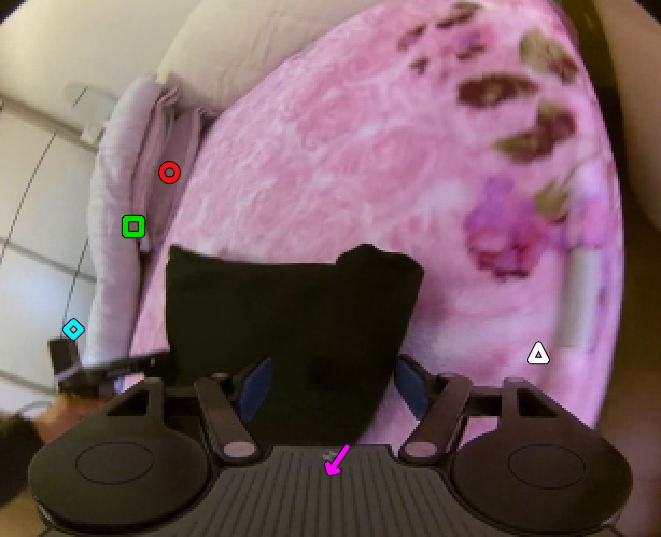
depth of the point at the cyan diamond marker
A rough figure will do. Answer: 1582 millimeters.
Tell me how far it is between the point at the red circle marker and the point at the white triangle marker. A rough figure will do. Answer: 840 millimeters.
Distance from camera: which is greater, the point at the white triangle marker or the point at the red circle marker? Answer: The point at the red circle marker.
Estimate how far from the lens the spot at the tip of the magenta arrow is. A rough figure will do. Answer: 50 millimeters.
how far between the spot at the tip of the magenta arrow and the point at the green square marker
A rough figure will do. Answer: 846 millimeters.
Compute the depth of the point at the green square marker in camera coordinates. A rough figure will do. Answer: 704 millimeters.
